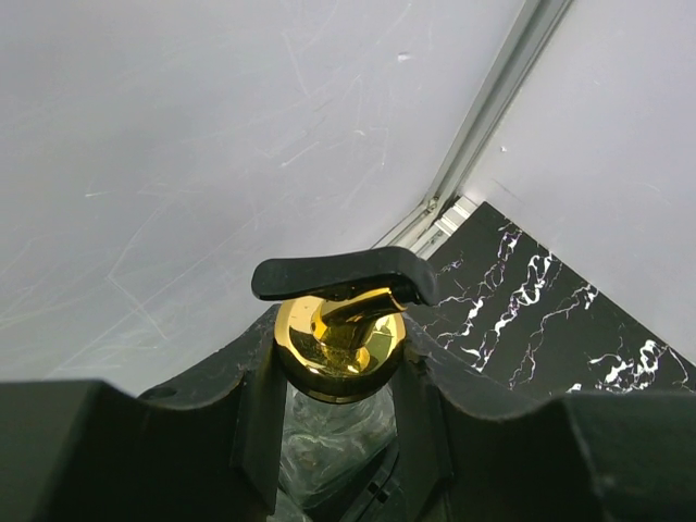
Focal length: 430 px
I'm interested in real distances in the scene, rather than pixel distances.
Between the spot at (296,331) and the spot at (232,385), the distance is 0.037 metres.
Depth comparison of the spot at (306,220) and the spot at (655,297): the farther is the spot at (655,297).
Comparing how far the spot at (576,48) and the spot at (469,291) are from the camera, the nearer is the spot at (576,48).
